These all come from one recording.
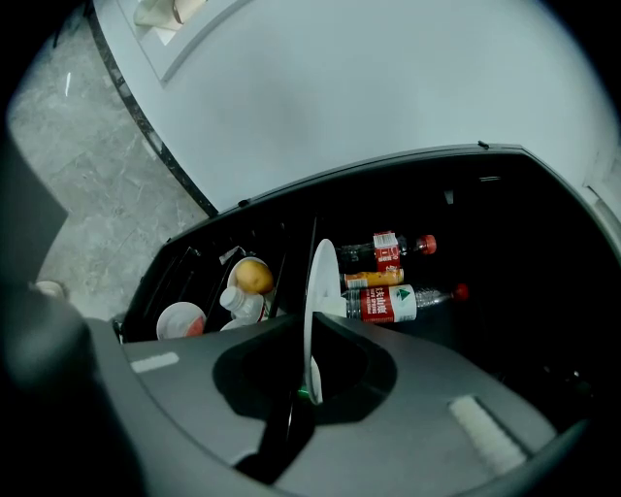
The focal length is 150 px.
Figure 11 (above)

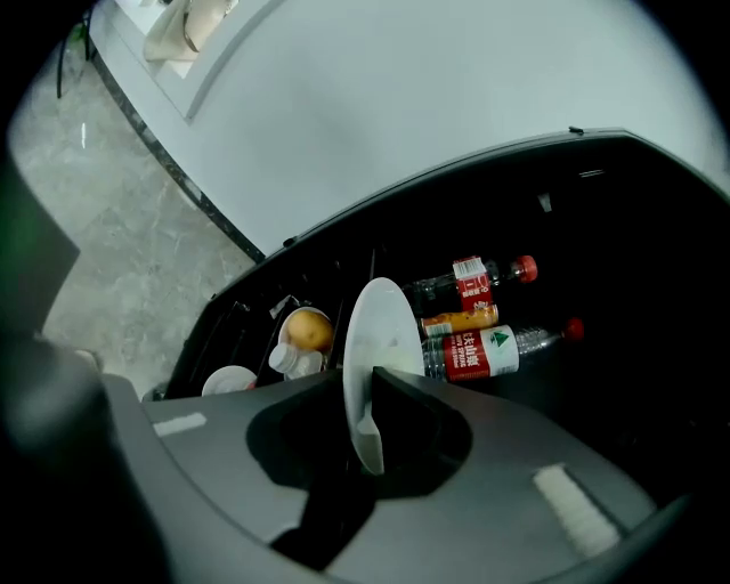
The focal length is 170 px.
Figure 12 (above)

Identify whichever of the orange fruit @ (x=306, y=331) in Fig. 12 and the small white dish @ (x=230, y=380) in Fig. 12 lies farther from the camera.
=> The small white dish.
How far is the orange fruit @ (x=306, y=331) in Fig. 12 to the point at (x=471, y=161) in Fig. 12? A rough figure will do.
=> 30 centimetres.
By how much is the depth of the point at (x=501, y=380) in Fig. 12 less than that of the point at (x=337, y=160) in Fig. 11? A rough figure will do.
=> 22 centimetres.
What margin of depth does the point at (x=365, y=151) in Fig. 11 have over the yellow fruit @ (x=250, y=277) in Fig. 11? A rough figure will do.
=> 13 centimetres.
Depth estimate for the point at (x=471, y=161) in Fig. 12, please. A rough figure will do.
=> 12 centimetres.
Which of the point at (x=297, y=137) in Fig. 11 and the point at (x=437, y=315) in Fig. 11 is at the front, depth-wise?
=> The point at (x=437, y=315) in Fig. 11.
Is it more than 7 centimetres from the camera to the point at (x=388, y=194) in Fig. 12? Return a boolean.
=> True
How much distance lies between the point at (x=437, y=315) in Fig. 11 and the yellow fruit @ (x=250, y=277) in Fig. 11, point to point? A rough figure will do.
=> 35 centimetres.
